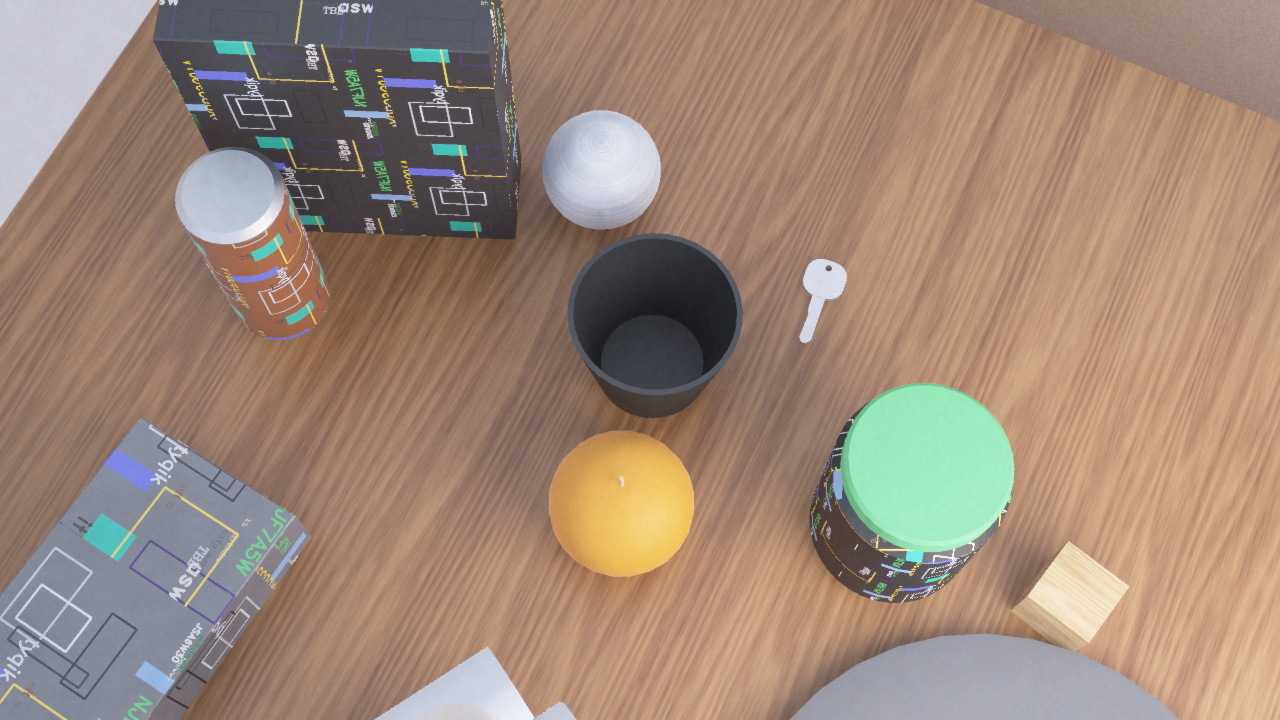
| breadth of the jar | 8cm |
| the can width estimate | 5cm |
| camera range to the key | 88cm |
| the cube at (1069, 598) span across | 4cm |
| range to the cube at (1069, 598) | 78cm |
